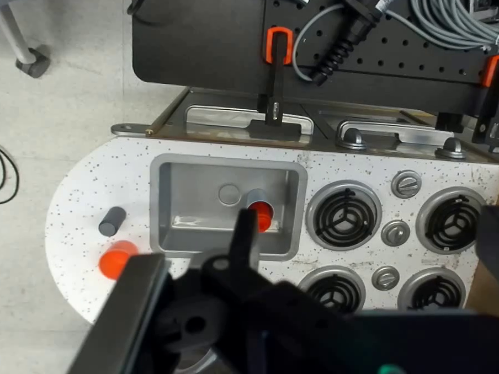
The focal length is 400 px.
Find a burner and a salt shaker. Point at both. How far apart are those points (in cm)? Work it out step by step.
Burner: at (344, 215), depth ≈ 71.3 cm
Salt shaker: at (112, 221), depth ≈ 60.1 cm
Gap in the image plane ≈ 35.5 cm
Depth gap = 71.3 − 60.1 = 11.2 cm
Straight-line distance = √(gap in the image plane² + depth gap²) = √(35.5² + 11.2²) = 37.2 cm
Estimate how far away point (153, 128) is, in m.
0.645
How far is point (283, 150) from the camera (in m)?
0.650
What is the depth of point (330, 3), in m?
0.508
